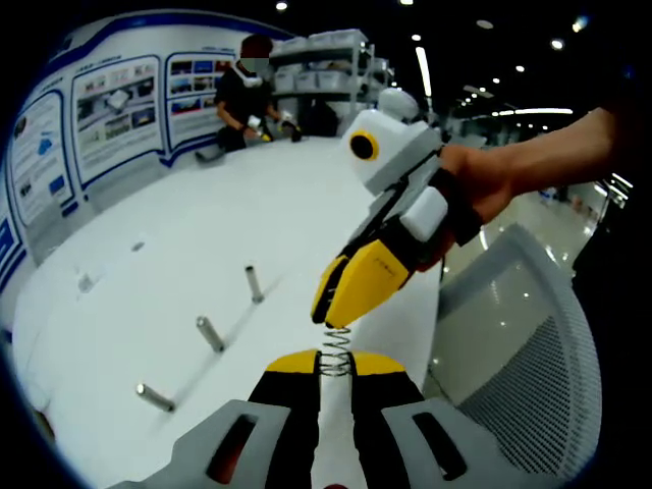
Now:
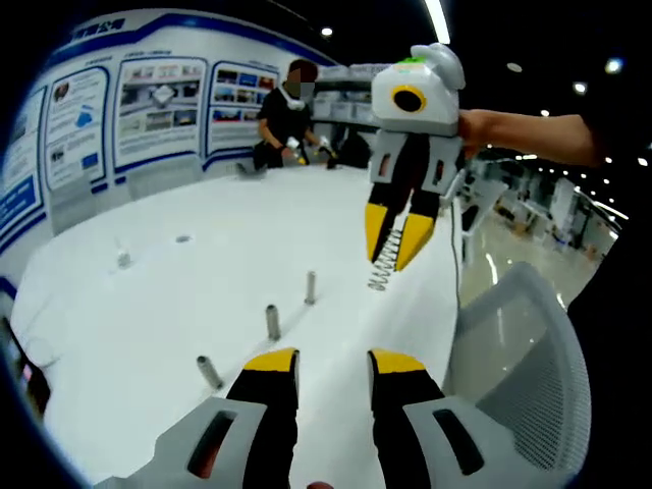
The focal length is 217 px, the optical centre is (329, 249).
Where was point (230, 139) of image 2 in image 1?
[193, 128]
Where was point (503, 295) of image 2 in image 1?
[496, 266]
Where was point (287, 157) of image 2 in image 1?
[250, 137]
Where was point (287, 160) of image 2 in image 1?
[250, 140]
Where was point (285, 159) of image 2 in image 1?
[248, 139]
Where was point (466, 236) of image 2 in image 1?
hidden
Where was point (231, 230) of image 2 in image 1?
[183, 227]
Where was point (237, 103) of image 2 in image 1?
[195, 91]
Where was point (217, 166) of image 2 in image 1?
[182, 159]
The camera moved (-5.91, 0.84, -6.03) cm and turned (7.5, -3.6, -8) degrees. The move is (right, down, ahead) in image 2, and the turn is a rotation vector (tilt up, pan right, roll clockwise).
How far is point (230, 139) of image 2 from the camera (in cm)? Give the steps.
In image 1: (193, 128)
Lens distortion: too large to triangulate
Depth by eye ≈ 202.0 cm
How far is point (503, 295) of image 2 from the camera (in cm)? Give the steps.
In image 1: (496, 266)
Lens distortion: too large to triangulate
Depth by eye ≈ 26.6 cm
